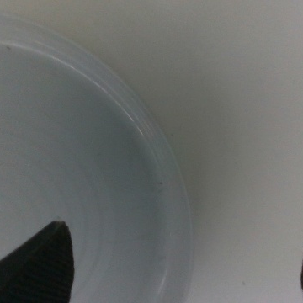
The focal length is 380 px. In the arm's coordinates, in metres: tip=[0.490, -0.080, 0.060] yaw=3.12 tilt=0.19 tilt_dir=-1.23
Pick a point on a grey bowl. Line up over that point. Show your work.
Grey bowl: pixel (7, 168)
Going straight down, the gripper lands at: (190, 198)
Gap right in the picture ≈ -0.084 m
Gap up in the picture ≈ 0.013 m
Picture right, in the arm's axes = (cos(yaw), sin(yaw)) = (cos(3.12), sin(3.12)) = (-1.000, 0.022)
Picture up, in the arm's axes = (-sin(yaw), cos(yaw)) = (-0.022, -1.000)
Move = gap right · picture right + gap up · picture up = -0.084 · (-1.000, 0.022) + 0.013 · (-0.022, -1.000) = (0.084, -0.015) m
New position = tip + move = (0.490, -0.080) + (0.084, -0.015) = (0.574, -0.095) m
Distance to move = √(0.084² + (-0.015)²) = 0.085 m
Lined up to begin with (within 0.02 m)? 0.085 ≥ 0.02, so no
